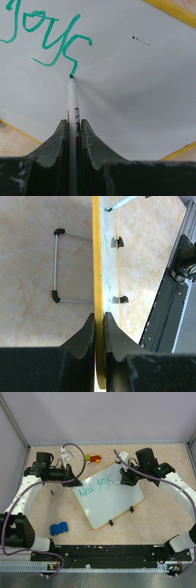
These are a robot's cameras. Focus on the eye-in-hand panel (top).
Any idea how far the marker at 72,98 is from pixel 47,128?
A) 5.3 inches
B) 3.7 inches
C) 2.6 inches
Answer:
A)
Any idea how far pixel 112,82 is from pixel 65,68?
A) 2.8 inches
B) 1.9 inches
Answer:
B)
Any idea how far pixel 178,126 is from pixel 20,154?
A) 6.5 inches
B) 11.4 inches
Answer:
B)
